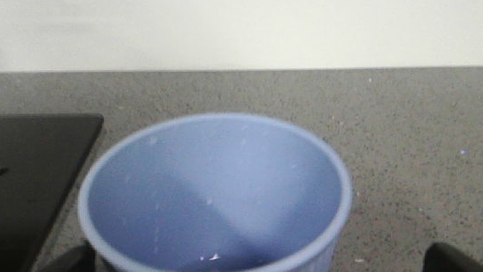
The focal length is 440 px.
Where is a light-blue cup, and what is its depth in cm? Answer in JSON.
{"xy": [213, 214], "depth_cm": 19.1}
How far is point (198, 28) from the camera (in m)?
0.43
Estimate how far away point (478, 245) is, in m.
0.28
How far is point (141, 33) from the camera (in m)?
0.43
